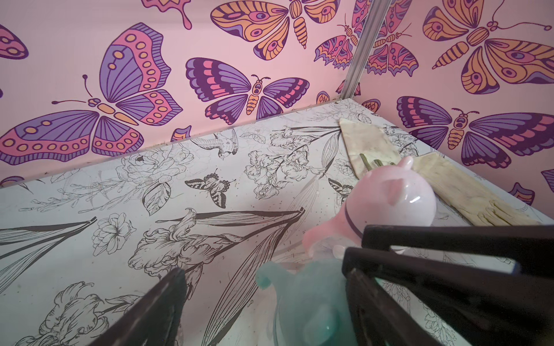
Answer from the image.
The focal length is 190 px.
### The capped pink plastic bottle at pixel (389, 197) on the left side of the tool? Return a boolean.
False

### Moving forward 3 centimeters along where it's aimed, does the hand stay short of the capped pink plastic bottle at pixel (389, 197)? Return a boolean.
True

